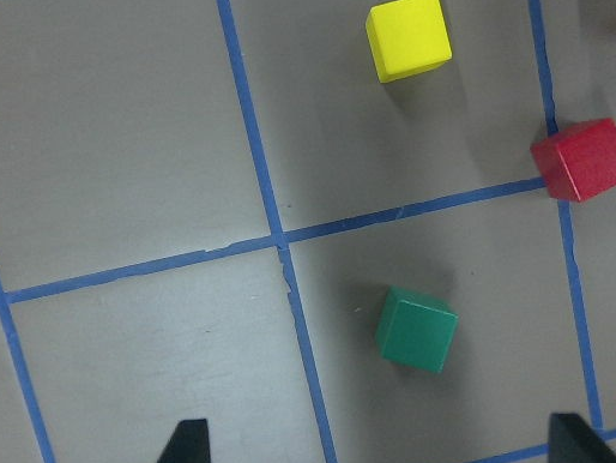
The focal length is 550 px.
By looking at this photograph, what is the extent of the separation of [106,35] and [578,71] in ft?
1.26

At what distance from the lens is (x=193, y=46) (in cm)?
44.7

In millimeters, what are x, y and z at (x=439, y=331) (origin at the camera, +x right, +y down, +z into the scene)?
(103, 78, 431)

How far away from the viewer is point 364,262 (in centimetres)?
47.2

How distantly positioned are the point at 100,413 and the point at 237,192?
0.748ft

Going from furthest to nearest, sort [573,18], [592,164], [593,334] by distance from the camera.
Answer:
[593,334]
[573,18]
[592,164]

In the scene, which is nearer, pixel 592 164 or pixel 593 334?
pixel 592 164

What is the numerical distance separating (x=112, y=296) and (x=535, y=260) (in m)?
0.36

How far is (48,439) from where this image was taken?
1.626 ft

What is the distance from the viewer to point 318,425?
493 millimetres

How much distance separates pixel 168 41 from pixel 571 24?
0.33 metres

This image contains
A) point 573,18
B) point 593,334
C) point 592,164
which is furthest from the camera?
point 593,334

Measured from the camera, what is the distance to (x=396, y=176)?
461 mm

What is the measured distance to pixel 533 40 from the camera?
445mm

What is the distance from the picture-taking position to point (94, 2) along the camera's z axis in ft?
1.45

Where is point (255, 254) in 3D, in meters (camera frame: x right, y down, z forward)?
(-0.044, 0.020, 0.471)

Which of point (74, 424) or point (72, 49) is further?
point (74, 424)

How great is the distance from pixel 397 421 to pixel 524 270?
0.17 metres

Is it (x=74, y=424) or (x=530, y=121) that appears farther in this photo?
(x=74, y=424)

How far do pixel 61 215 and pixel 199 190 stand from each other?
0.378ft

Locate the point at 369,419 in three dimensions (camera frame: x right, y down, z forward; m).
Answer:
(0.055, 0.166, 0.491)

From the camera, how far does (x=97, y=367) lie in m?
0.49

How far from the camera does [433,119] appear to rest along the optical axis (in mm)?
454
